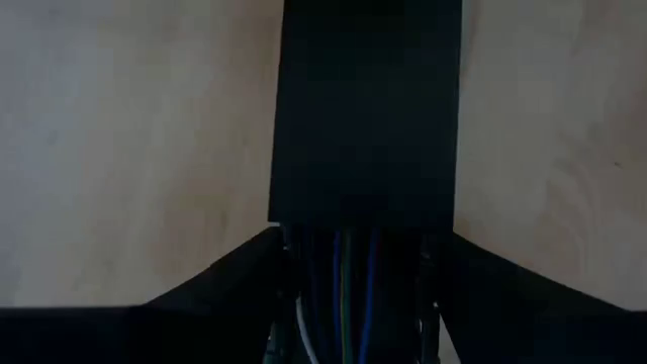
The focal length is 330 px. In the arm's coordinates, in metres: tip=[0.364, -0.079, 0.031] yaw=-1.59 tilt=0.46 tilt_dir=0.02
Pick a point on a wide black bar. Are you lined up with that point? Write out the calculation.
Wide black bar: pixel (365, 161)
Spot straight below the gripper: (356, 242)
Offset right in the picture ~ 0.002 m
Offset up in the picture ~ 0.024 m
Picture right, in the arm's axes = (cos(yaw), sin(yaw)) = (cos(-1.59), sin(-1.59)) = (-0.019, -1.000)
Picture up, in the arm's axes = (-sin(yaw), cos(yaw)) = (1.000, -0.019)
Move = offset right * picture right + offset up * picture up = 0.002 * (-0.019, -1.000) + 0.024 * (1.000, -0.019) = (0.024, -0.002) m
Target = tip + move = (0.364, -0.079) + (0.024, -0.002) = (0.388, -0.081) m
Length of the move = sqrt(0.024**2 + (-0.002)**2) = 0.024 m
Lined up (within 0.02 m)? 0.024 >= 0.02, so no
